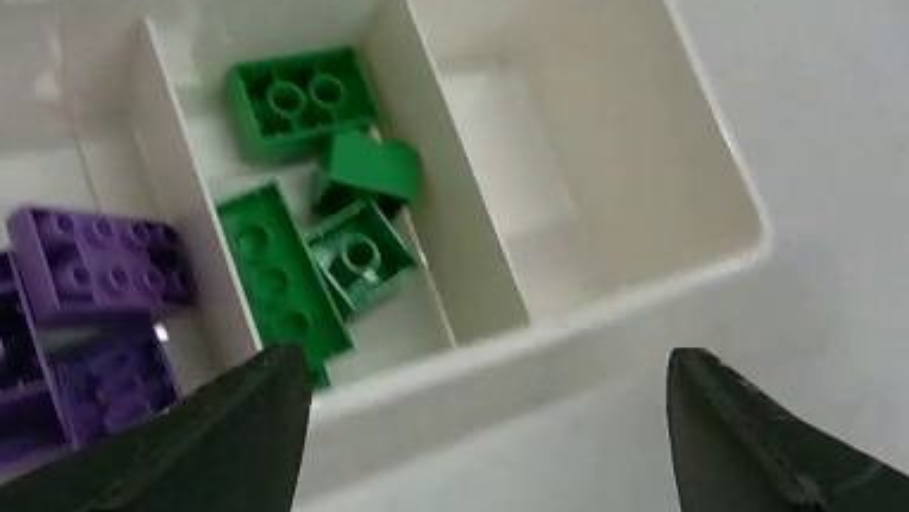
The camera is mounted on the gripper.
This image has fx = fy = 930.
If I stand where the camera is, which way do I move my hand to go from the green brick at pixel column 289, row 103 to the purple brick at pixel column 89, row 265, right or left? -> left
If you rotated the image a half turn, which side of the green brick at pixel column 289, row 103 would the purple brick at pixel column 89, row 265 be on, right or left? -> right
